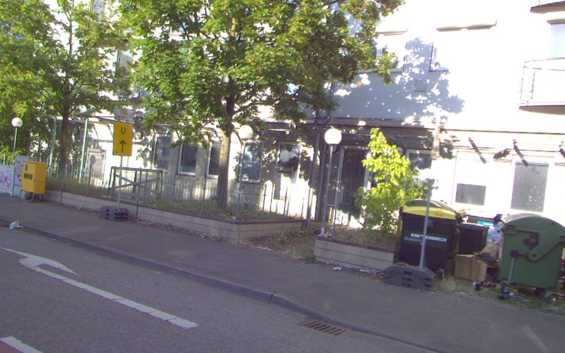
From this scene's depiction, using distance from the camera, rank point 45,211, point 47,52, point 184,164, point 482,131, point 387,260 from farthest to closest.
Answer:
point 184,164, point 47,52, point 482,131, point 45,211, point 387,260

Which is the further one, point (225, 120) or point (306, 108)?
point (306, 108)

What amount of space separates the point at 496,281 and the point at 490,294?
94cm

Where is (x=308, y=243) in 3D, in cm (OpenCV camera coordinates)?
(68, 174, 1175)

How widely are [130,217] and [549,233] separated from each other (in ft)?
33.0

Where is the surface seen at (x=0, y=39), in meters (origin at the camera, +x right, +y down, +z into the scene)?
(-9.41, -4.39, 14.60)

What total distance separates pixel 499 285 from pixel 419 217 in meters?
2.08

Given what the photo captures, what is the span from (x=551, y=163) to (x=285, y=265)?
880 cm

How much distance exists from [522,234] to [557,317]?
4.95 feet

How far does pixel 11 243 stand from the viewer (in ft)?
26.7

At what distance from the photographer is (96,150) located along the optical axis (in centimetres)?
2153

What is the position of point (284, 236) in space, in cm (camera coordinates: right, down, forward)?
(6, 162, 1223)

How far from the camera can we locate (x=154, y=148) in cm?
1984

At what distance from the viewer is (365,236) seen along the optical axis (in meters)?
9.89

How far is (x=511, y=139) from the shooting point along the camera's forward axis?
43.0 ft

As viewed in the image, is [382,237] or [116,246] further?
[382,237]

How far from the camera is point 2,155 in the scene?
1939cm

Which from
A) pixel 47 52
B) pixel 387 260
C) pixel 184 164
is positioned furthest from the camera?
pixel 184 164

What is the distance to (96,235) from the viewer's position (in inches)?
379

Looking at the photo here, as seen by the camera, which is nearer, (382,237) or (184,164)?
(382,237)

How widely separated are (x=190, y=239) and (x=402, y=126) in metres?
7.95

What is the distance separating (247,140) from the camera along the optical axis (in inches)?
415

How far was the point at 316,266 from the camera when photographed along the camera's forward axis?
349 inches
